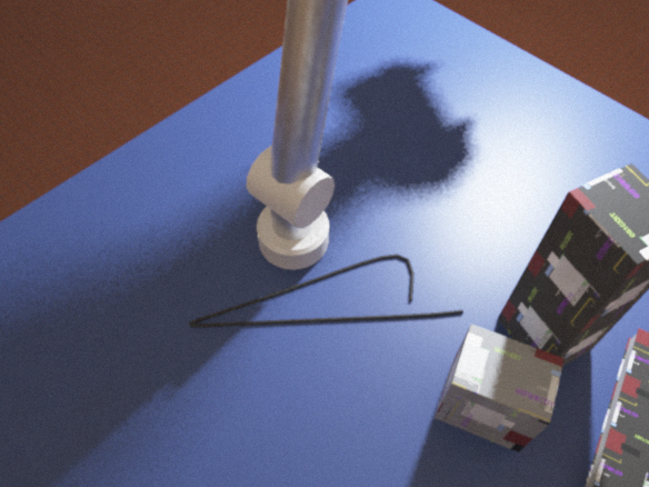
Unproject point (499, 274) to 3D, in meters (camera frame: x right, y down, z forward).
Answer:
(0.185, 0.032, 0.624)

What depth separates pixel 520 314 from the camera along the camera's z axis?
550 millimetres

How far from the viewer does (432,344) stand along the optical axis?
1.899 ft

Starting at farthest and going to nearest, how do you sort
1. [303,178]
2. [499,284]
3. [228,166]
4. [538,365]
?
1. [228,166]
2. [499,284]
3. [303,178]
4. [538,365]

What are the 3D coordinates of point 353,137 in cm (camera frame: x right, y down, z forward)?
(3.7, -13.1, 73.2)

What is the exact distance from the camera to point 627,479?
1.601 feet

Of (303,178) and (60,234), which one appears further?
(60,234)

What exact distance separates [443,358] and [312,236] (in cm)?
17.8

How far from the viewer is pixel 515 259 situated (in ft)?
2.082

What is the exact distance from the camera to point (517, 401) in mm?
459

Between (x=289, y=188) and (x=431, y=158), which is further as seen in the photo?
(x=431, y=158)

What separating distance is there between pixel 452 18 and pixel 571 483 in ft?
2.122

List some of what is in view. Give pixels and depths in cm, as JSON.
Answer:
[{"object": "box", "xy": [500, 388], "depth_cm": 46.5}]

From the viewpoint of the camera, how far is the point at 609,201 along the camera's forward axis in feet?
1.381

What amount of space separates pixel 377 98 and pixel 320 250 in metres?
0.261

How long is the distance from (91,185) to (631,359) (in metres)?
0.597

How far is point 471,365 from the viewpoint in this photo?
0.476 metres

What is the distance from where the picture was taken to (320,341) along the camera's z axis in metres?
0.579
